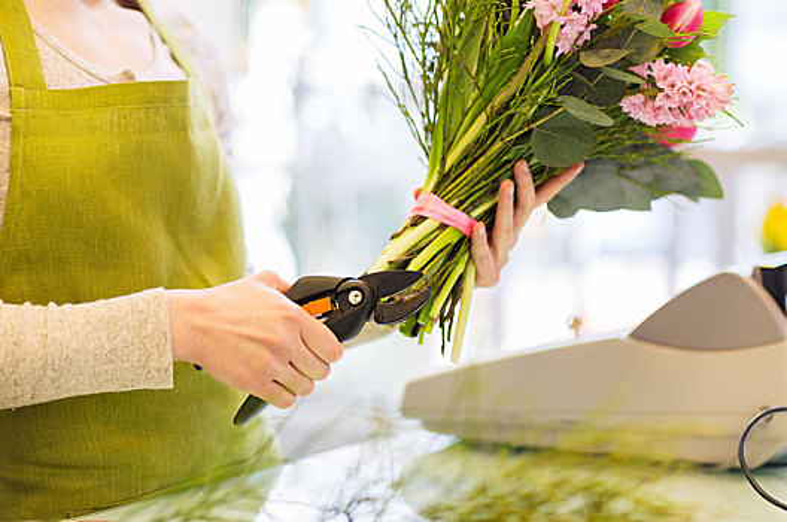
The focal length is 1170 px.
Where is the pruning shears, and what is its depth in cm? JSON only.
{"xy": [351, 309], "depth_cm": 89.8}
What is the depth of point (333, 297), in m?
0.904
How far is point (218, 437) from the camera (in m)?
1.092
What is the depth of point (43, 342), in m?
0.857
